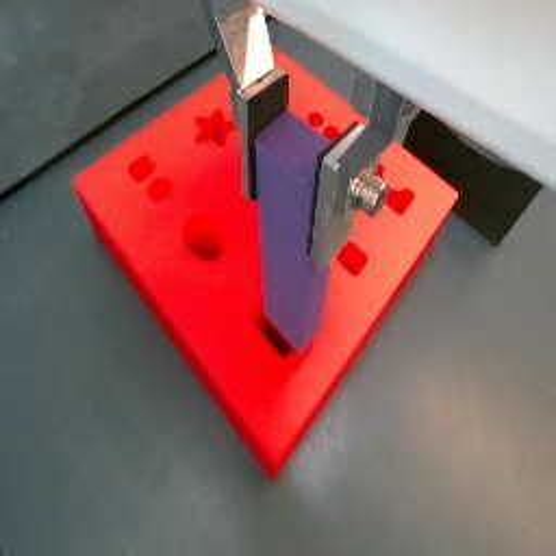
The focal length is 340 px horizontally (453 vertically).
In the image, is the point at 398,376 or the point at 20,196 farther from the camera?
the point at 20,196

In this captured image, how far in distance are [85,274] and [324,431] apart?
22.2cm

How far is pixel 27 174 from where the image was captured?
32.7cm

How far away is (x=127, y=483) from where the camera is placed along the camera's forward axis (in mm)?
227

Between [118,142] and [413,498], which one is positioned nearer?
[413,498]

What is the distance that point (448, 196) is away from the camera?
28.5 centimetres

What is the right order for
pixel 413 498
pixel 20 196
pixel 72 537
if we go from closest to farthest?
pixel 72 537
pixel 413 498
pixel 20 196

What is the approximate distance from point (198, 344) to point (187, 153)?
0.135 meters

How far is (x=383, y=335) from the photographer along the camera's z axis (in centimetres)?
28.3

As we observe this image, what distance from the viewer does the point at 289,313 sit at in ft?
0.624

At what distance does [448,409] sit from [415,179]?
5.67 inches

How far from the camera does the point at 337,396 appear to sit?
26.0cm

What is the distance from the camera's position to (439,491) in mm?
235

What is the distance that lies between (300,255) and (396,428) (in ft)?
0.517

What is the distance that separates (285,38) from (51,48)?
0.924 feet

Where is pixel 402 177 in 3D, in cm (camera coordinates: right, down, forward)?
(11.3, -6.7, 29.2)

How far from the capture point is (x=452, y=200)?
0.928 ft

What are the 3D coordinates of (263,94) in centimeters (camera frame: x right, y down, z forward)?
(-0.3, -5.4, 13.2)

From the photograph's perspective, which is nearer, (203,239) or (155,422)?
(155,422)

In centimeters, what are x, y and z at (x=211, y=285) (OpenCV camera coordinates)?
(-4.1, 0.3, 23.7)

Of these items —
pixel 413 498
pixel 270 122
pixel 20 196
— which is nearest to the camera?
pixel 270 122

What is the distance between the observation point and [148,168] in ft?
0.964

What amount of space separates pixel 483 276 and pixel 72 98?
0.423 metres
